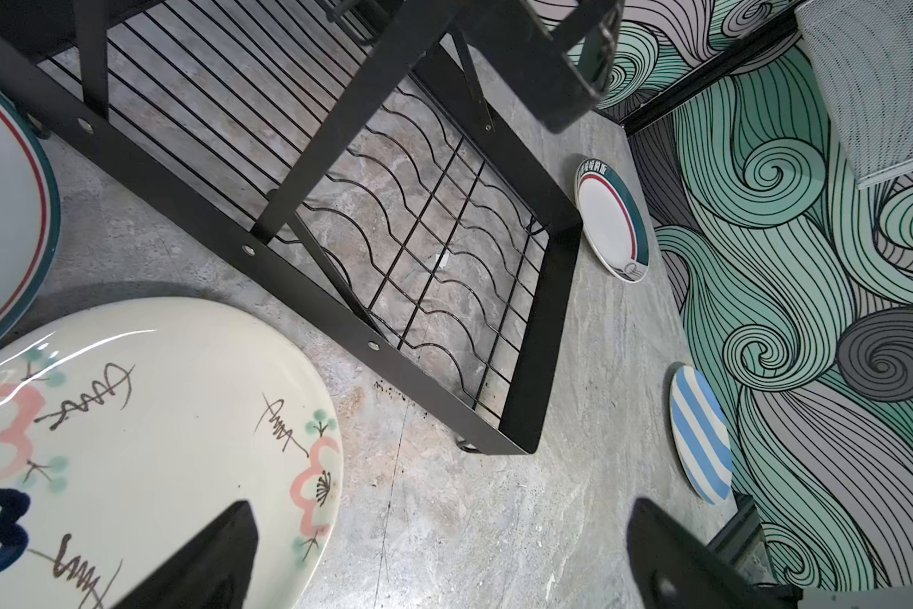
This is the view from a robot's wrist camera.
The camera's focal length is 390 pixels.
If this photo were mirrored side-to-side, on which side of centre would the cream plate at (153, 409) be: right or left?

right

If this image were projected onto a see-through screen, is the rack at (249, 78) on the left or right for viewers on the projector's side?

left

